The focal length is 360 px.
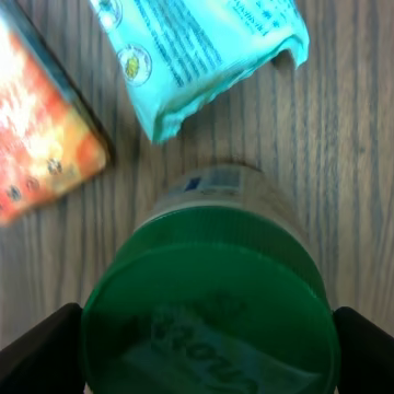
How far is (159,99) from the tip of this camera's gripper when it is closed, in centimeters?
7.7

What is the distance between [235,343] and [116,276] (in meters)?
0.030

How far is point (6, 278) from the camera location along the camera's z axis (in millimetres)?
170

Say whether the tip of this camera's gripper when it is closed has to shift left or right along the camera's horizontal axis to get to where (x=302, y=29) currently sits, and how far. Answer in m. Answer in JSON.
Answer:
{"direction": "right", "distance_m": 0.034}

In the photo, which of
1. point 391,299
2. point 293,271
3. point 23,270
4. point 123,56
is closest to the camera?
point 293,271

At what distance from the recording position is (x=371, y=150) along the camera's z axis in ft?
0.563

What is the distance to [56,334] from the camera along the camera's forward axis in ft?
0.255

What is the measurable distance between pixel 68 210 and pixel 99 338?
0.094 m

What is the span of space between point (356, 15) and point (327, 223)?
9.9cm

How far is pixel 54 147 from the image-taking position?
133mm

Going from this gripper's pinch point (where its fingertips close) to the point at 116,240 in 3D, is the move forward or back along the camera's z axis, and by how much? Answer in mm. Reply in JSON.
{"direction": "forward", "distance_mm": 76}

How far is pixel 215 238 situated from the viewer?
77mm

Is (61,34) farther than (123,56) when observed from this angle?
Yes

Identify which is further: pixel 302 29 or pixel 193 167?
pixel 193 167

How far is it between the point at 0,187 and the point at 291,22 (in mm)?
122

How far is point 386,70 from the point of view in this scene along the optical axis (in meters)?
0.163

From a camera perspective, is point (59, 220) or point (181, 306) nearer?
point (181, 306)

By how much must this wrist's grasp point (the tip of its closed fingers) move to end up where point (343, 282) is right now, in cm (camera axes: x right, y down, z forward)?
(7.4, 1.2, 9.3)

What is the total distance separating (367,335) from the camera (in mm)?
73

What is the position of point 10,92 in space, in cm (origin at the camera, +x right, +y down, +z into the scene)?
(-6.6, -3.7, 12.8)

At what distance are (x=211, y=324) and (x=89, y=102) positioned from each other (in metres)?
0.115

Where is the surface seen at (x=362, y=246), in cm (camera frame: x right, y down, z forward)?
(8.9, 2.7, 18.4)

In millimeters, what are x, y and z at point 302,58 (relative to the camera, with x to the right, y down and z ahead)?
(42, -55, 139)

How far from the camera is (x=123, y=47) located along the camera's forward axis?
0.393 ft

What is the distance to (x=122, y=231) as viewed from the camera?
170mm

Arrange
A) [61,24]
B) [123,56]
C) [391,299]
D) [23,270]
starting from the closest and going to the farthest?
[123,56] → [61,24] → [23,270] → [391,299]

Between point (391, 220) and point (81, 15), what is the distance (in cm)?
17.7
